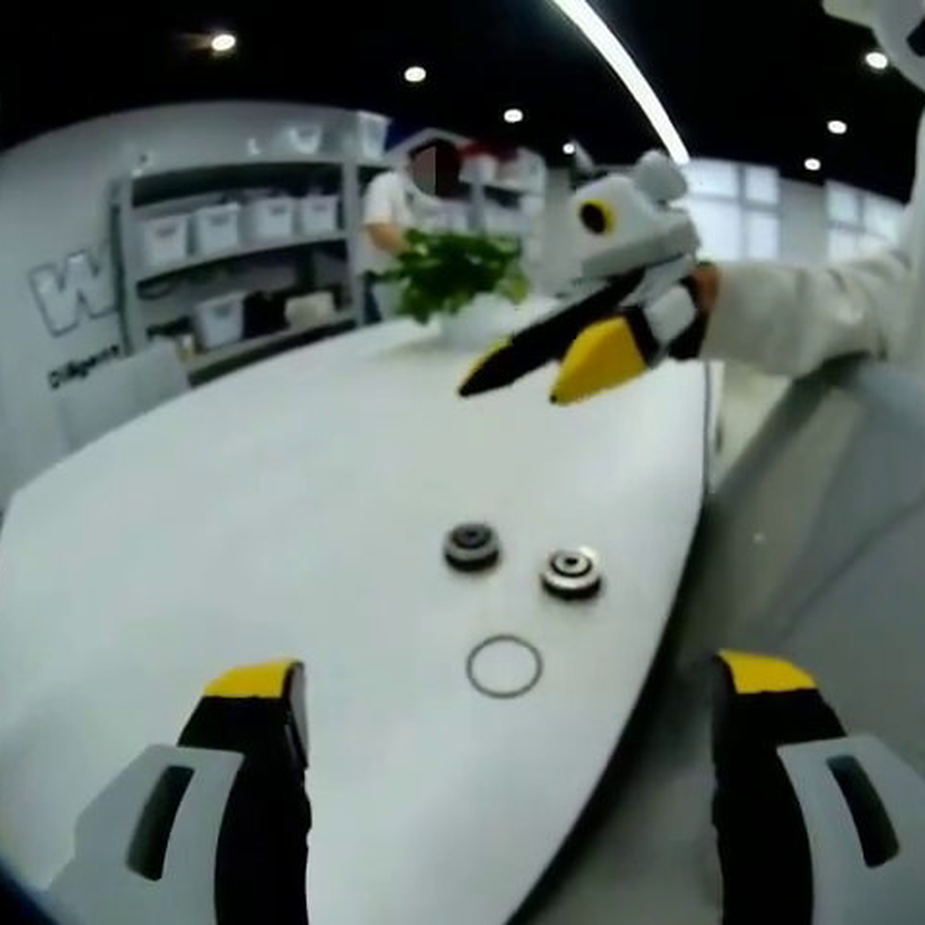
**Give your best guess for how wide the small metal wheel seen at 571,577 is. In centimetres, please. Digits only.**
4.1

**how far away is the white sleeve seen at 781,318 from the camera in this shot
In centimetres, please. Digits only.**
22.5

